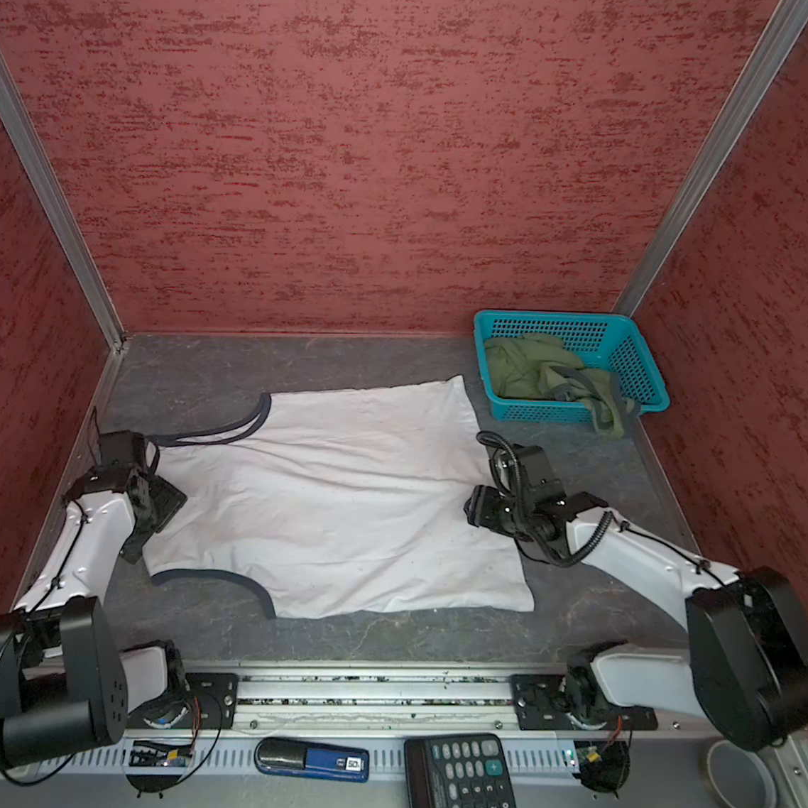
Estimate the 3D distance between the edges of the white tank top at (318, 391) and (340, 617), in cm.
46.6
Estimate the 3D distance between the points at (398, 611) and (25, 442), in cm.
71.3
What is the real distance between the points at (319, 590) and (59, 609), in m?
0.485
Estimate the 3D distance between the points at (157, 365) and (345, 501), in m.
0.548
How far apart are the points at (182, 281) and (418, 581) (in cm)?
79.7
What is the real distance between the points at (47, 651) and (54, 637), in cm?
1.6
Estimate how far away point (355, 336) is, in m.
1.255
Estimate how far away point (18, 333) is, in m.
0.893
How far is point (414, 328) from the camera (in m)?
1.264
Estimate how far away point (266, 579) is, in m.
0.858
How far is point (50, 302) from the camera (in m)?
0.997
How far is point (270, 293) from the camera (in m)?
1.179
